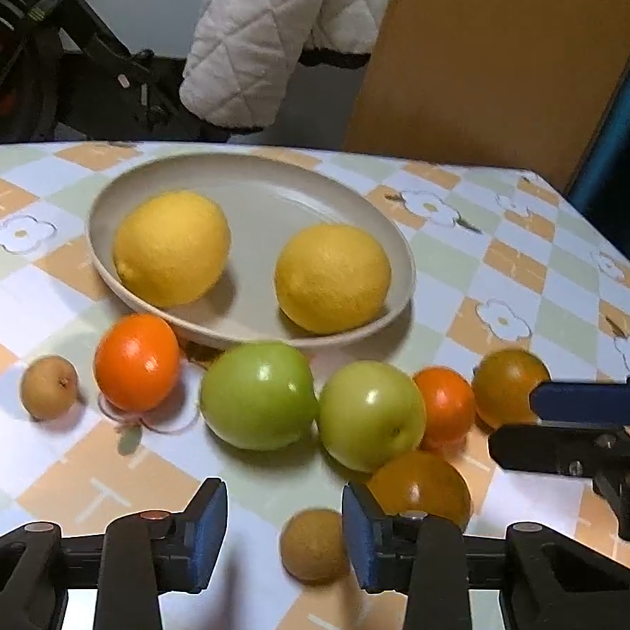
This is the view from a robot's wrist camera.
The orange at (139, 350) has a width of 37 mm.
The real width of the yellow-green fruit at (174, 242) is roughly 59 mm.
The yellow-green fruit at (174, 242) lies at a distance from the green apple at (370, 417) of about 120 mm.
